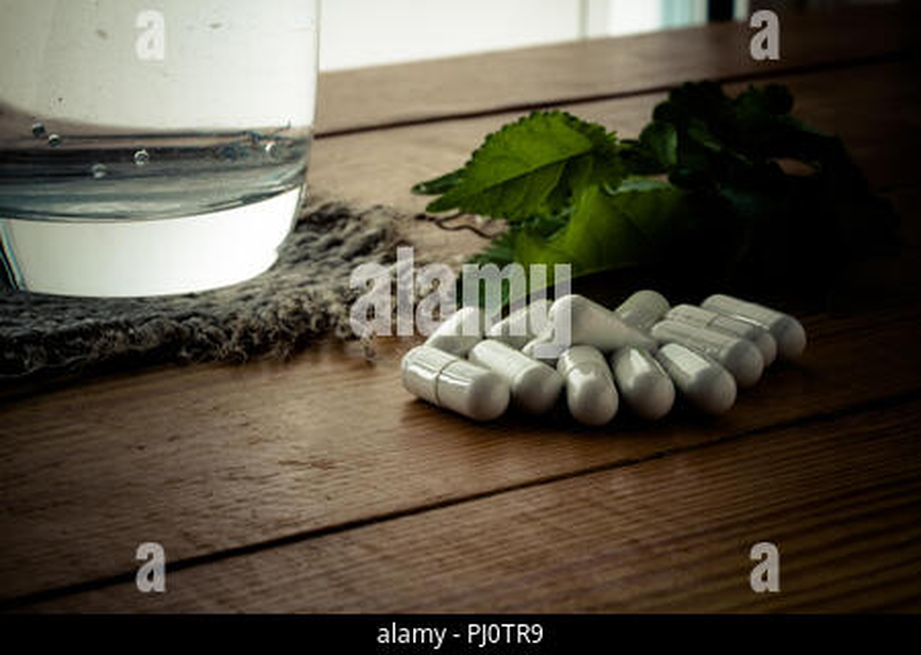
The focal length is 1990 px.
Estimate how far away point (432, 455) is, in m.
0.346
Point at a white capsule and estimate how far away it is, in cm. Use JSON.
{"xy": [592, 326], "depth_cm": 37.3}
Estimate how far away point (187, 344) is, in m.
0.388
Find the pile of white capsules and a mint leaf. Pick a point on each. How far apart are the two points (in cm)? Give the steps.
Pile of white capsules: at (602, 357), depth: about 37.0 cm
Mint leaf: at (531, 168), depth: about 41.4 cm
Difference in the image plane: about 4.0 cm
Depth difference = 41.4 - 37.0 = 4.4 cm
Distance = sqrt(difference in the image plane^2 + depth difference^2) = sqrt(4.0^2 + 4.4^2) = 5.9 cm
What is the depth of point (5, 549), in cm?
32.0
